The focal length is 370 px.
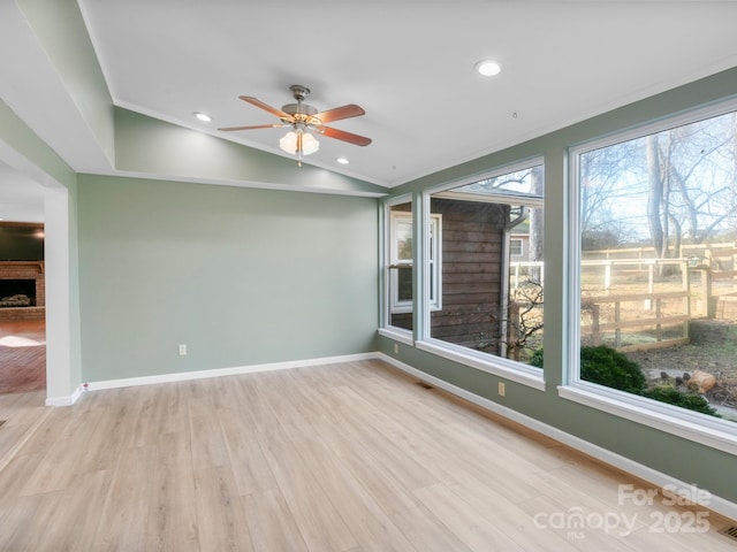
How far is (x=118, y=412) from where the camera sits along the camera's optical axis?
11.5 feet

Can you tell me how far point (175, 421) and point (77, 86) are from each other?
8.71ft

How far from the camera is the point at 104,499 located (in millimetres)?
2203

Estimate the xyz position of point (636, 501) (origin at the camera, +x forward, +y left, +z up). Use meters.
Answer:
(2.13, -1.52, -1.29)

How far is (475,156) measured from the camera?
3.63m

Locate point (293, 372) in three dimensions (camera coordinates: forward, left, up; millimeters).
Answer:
(4773, 962, -1226)

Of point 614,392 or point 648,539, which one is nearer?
point 648,539

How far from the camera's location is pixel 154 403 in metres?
3.73

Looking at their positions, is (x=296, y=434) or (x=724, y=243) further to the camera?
(x=296, y=434)

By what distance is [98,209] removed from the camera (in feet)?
13.3

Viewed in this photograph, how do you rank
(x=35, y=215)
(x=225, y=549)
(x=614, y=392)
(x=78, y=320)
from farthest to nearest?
(x=35, y=215)
(x=78, y=320)
(x=614, y=392)
(x=225, y=549)

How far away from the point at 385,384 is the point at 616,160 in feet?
10.0

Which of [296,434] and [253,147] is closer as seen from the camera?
[296,434]

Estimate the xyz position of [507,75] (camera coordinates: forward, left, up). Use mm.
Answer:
(2400, -890, 1288)

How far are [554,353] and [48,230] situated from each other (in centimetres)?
469

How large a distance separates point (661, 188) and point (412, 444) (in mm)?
2448

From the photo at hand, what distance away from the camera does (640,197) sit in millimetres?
2508

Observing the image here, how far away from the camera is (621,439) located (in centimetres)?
245

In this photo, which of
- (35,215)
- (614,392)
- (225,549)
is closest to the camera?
(225,549)

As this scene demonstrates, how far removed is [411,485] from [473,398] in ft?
5.09

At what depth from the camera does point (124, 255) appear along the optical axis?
164 inches

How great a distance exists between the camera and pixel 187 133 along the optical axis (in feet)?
13.2

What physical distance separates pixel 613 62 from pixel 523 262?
1820 millimetres
